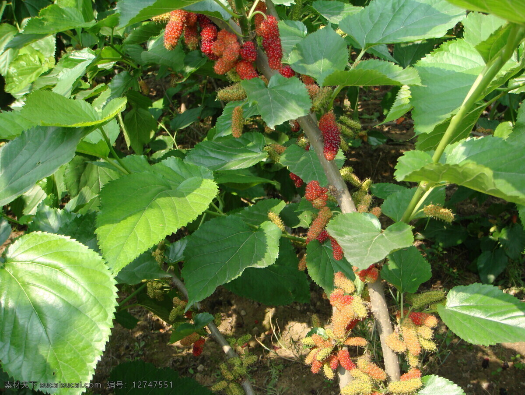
> How far away does the surface at (281, 88) sit from the point where this was shot? Answer in a sentence.
I'd estimate 33.4 cm.
> Along the viewing direction, how far away is the surface at (302, 219)? Answer in a sentence.
It's 45.5 cm away.
> What depth does the camera see the unripe green mulberry at (425, 298) at? Tell me briefly.
Roughly 36.5 cm.
> How far is the unripe green mulberry at (425, 298) located from the large green leaf at (149, 209)? Tell me briefly.
19.6 cm or so.
